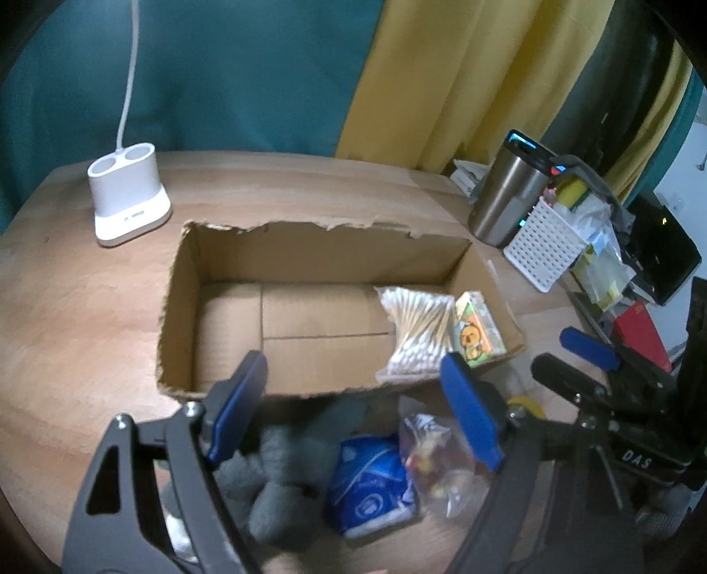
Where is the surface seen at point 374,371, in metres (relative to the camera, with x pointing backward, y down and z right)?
(-0.214, 0.070, 0.018)

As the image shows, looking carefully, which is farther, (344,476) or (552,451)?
(344,476)

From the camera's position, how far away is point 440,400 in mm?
210

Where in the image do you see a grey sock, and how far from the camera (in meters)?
[283, 477], 0.113 meters

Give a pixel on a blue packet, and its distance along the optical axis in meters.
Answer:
(371, 486), 0.140 meters

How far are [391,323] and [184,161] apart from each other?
0.40 meters

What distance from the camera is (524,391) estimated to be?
23.5cm

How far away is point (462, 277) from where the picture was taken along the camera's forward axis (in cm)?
26.3

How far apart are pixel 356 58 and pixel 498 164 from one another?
0.26m

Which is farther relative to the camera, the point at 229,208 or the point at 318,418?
the point at 229,208

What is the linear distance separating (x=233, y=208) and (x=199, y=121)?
200 millimetres

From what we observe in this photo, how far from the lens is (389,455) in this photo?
156mm

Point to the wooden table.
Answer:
(80,309)

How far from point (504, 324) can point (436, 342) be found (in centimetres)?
6.5

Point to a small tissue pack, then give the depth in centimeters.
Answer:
(480, 336), 20.6 centimeters

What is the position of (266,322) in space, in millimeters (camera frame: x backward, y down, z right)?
(-213, 30, -71)

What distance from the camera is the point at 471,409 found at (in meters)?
0.08

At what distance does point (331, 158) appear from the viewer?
453 millimetres

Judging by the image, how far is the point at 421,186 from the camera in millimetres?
464

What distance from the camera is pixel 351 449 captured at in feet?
0.51
